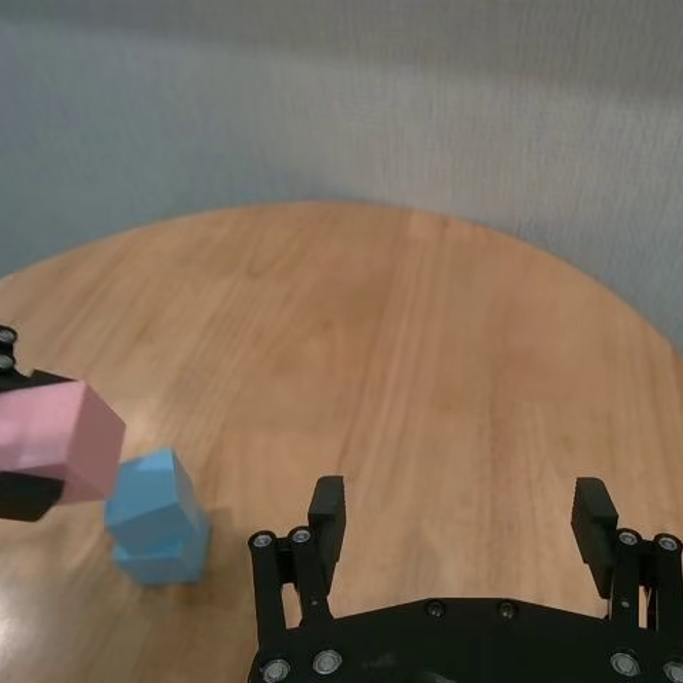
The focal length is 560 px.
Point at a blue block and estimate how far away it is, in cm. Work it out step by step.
Pixel: (152, 512)
Opposite edges: (133, 460), (164, 547)
Span in pixels = √((164 - 133)² + (547 - 460)²) = 92 px
True span ≈ 4.2 cm
Distance = focal length · true span / span in pixels = 560 · 4.2 / 92 = 25.6 cm
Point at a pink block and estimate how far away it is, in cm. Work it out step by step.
Pixel: (57, 430)
Opposite edges: (41, 476), (74, 382)
Span in pixels = √((74 - 41)² + (476 - 382)²) = 100 px
True span ≈ 3.2 cm
Distance = focal length · true span / span in pixels = 560 · 3.2 / 100 = 17.9 cm
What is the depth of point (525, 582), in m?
0.264
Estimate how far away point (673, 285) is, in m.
0.440
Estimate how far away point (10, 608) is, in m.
0.265
